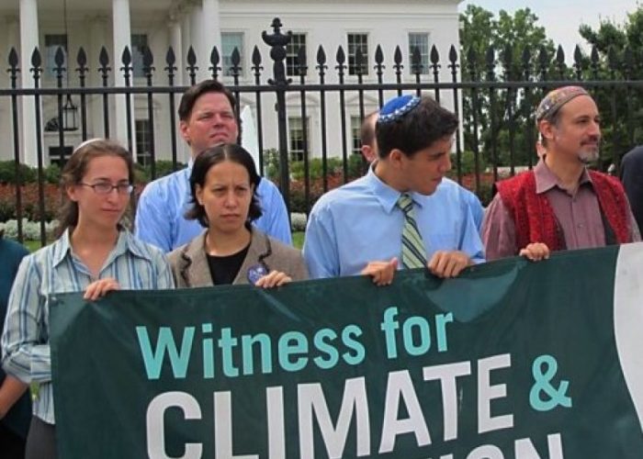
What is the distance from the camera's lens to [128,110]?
8.82 meters

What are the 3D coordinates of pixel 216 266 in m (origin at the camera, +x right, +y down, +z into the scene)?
(-0.39, 0.14, 3.51)

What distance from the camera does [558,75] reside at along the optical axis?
8.72 metres

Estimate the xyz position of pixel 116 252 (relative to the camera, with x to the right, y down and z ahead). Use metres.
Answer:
(-0.73, 0.08, 3.37)

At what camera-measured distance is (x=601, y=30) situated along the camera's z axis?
21656mm

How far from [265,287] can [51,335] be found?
0.74 m

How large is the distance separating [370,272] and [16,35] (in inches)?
1653

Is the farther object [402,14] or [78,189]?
[402,14]

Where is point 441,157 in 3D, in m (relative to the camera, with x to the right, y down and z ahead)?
(0.44, -0.26, 3.44)

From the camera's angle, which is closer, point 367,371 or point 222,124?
point 367,371

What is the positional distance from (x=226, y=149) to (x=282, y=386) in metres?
0.91

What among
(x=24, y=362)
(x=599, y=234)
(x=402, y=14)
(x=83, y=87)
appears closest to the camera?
(x=24, y=362)

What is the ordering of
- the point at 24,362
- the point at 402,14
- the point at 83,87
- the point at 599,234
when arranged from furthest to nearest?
the point at 402,14
the point at 83,87
the point at 599,234
the point at 24,362

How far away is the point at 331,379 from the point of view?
3371mm

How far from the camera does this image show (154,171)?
7875mm

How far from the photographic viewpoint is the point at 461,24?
71.6 meters

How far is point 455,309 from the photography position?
3.51 meters

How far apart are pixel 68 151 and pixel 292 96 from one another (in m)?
8.39

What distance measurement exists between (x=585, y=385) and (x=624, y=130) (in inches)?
651

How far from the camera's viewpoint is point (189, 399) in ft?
10.7

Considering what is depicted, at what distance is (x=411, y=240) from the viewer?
361 cm

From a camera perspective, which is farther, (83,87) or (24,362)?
(83,87)

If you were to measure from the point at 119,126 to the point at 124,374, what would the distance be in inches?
991
